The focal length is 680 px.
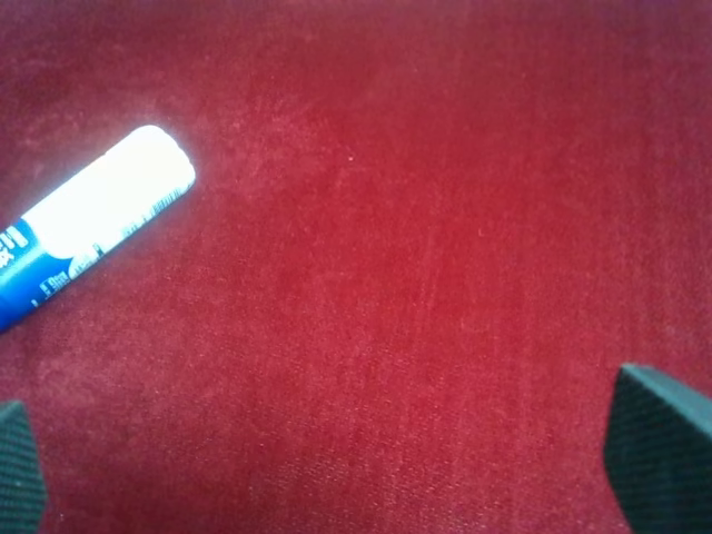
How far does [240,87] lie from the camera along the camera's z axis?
20.44 inches

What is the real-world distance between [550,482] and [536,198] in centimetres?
18.3

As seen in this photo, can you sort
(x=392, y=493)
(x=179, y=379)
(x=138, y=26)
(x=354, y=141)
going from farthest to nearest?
(x=138, y=26), (x=354, y=141), (x=179, y=379), (x=392, y=493)

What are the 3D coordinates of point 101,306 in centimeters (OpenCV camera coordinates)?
(-16.1, 1.6, 42.4)

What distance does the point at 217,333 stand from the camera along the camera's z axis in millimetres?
408

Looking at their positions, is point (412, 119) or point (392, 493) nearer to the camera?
point (392, 493)

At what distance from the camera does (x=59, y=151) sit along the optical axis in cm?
49.8

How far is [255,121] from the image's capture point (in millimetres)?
499

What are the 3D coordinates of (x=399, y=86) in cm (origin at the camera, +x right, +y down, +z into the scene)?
(2.7, -14.4, 50.7)

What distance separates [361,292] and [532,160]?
151 millimetres

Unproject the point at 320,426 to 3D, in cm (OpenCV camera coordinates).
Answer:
(-2.3, 7.9, 37.2)

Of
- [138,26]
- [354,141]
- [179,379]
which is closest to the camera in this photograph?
[179,379]

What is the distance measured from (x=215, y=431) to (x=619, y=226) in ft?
0.891

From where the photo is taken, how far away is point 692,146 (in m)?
0.457

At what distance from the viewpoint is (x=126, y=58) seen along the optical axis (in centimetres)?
54.6

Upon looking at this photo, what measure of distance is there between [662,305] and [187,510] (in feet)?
0.937

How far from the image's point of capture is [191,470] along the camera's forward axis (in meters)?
0.365

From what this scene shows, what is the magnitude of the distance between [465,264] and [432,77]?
0.167 metres

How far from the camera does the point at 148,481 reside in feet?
1.195

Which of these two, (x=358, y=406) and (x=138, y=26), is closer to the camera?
(x=358, y=406)

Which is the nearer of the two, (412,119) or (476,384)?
(476,384)

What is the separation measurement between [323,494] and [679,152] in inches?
12.48

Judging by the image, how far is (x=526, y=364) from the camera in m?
0.383
